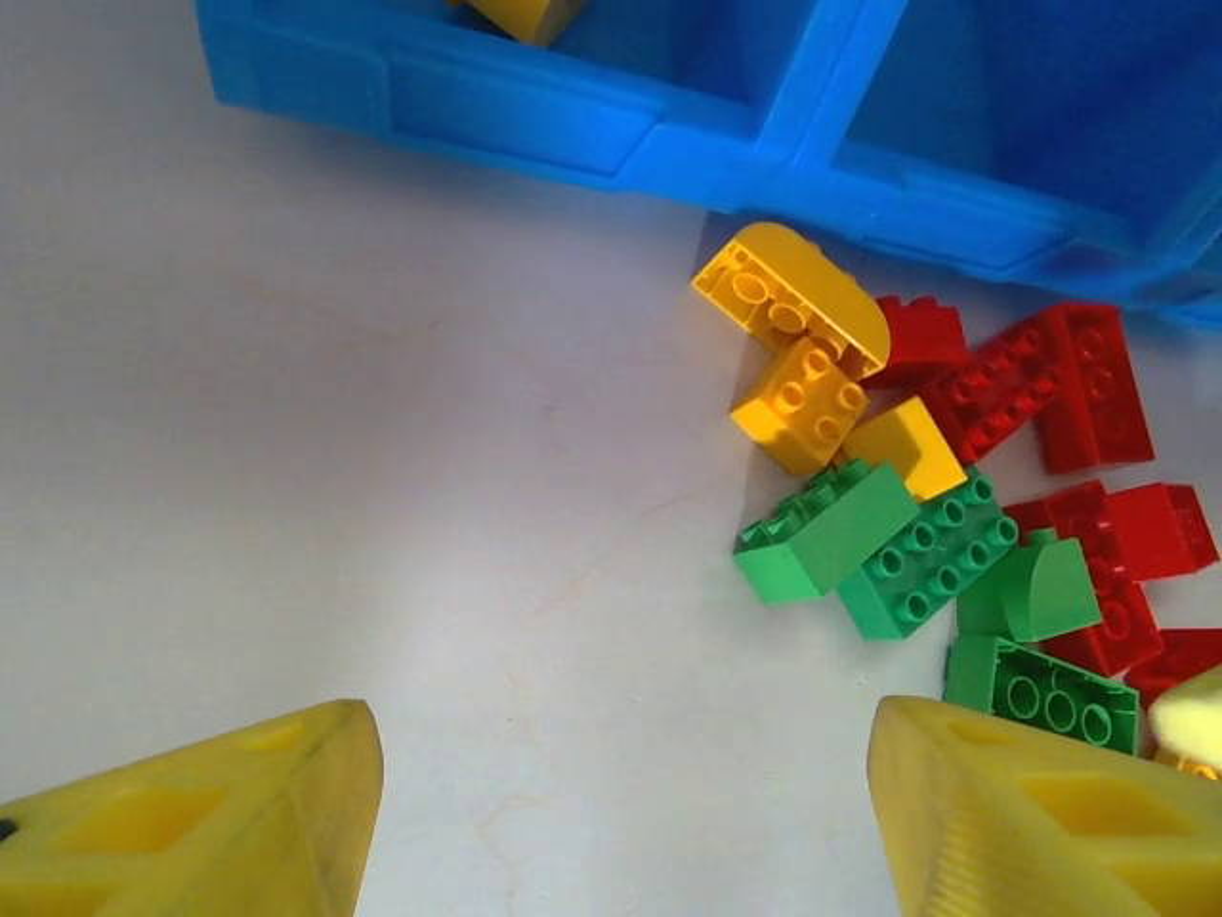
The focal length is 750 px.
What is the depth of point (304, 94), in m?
0.19
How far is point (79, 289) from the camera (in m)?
0.19
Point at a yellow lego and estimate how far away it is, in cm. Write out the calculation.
Position in the image: (902, 438)
Edge pixels: (877, 416), (928, 499)
Apparent size = sqrt((928 - 877)^2 + (499 - 416)^2) = 97 px
Real size: about 3.2 cm
Distance from the camera = focal length * real size / apparent size = 750 * 3.2 / 97 = 24.7 cm
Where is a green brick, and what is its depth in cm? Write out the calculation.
Position in the image: (795, 554)
Edge pixels: (753, 586), (898, 477)
Apparent size = sqrt((898 - 753)^2 + (586 - 477)^2) = 181 px
Real size: about 5.5 cm
Distance from the camera = focal length * real size / apparent size = 750 * 5.5 / 181 = 22.8 cm
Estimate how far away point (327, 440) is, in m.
0.20
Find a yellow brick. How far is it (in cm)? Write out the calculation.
Position in the image: (770, 277)
Edge pixels: (728, 244), (877, 369)
Apparent size = sqrt((877 - 728)^2 + (369 - 244)^2) = 194 px
Real size: about 6.3 cm
Distance from the camera = focal length * real size / apparent size = 750 * 6.3 / 194 = 24.4 cm
